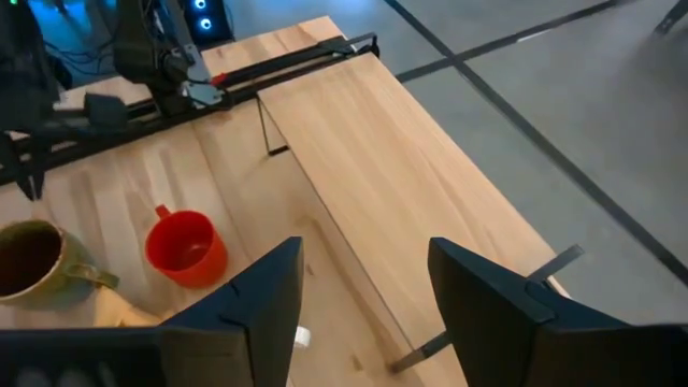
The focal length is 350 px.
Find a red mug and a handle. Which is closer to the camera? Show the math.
Red mug: pixel (185, 246), depth: about 50.5 cm
Handle: pixel (80, 270), depth: about 40.4 cm
Comparison: 40.4 < 50.5
Closer: handle
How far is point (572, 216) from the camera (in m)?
1.559
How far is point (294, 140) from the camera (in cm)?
44.9
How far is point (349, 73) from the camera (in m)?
0.517
